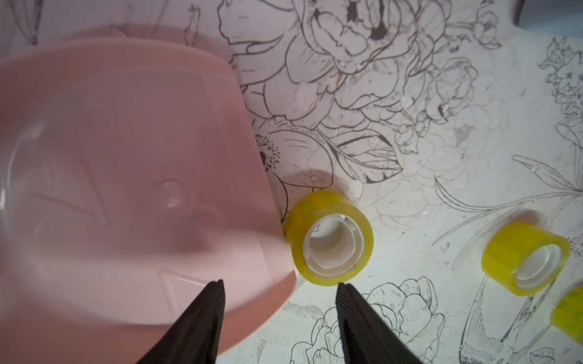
Q1. Guess how far the surface at (x=482, y=108) is from the lens. I need it in centimeters.
A1. 11.6

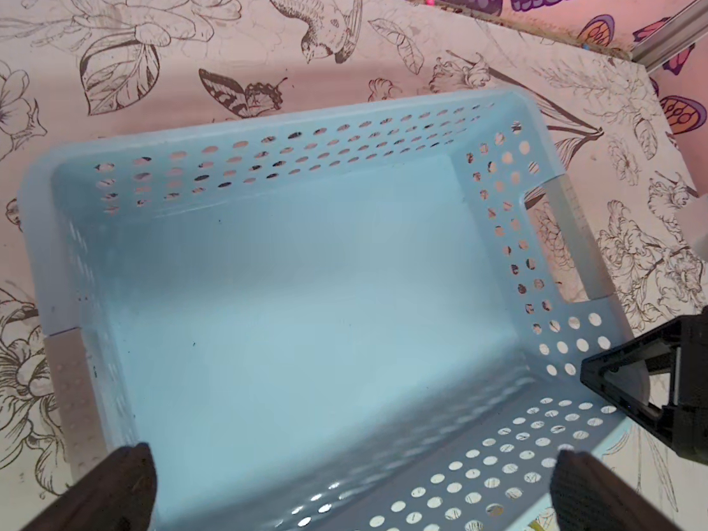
Q2. Guess how far the surface at (x=664, y=282) is from the lens. I need it in centimeters.
A2. 45.8

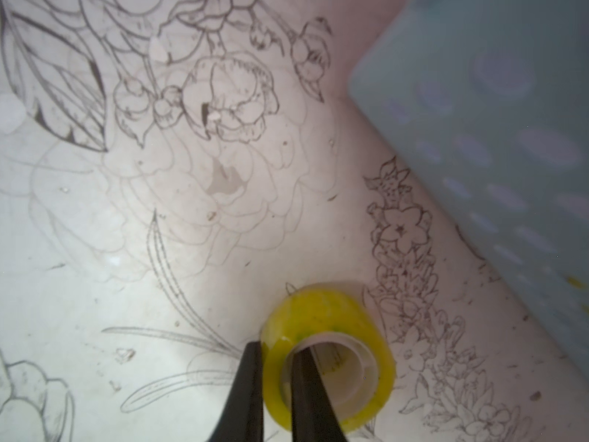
Q3. Guess how far the surface at (x=87, y=178) is from the lens. I need it in centimeters.
A3. 8.1

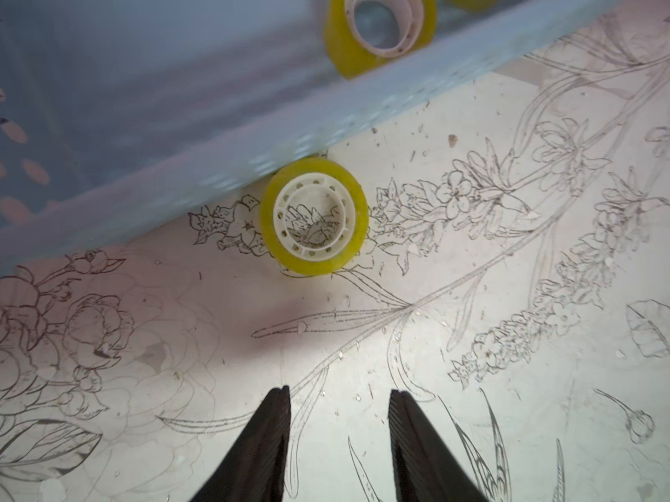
Q4. Guess how far the surface at (x=189, y=414) is from the lens. I need it in centimeters.
A4. 13.8

